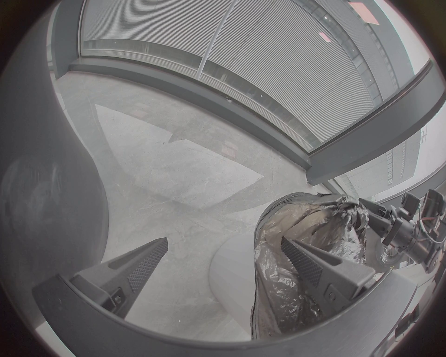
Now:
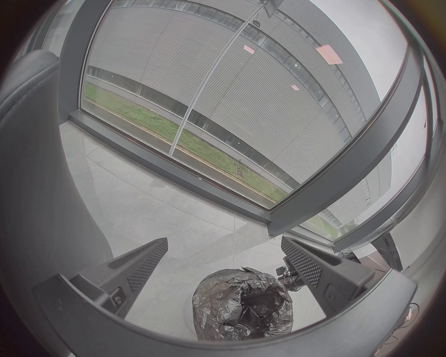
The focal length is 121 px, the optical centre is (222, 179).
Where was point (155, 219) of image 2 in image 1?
[172, 144]
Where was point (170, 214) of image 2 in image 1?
[193, 139]
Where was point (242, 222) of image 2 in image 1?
[280, 160]
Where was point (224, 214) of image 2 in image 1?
[260, 148]
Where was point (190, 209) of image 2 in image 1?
[218, 135]
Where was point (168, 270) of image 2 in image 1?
[188, 212]
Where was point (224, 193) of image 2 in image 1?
[260, 122]
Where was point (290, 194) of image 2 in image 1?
[337, 136]
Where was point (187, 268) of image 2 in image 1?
[215, 209]
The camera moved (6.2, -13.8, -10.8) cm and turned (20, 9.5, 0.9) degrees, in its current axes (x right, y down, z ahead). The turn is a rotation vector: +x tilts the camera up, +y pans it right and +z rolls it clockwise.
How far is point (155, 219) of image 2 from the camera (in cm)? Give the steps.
In image 1: (172, 144)
Lens distortion: too large to triangulate
Estimated depth ≈ 40.6 cm
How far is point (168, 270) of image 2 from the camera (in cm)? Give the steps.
In image 1: (188, 212)
Lens distortion: too large to triangulate
Estimated depth ≈ 31.3 cm
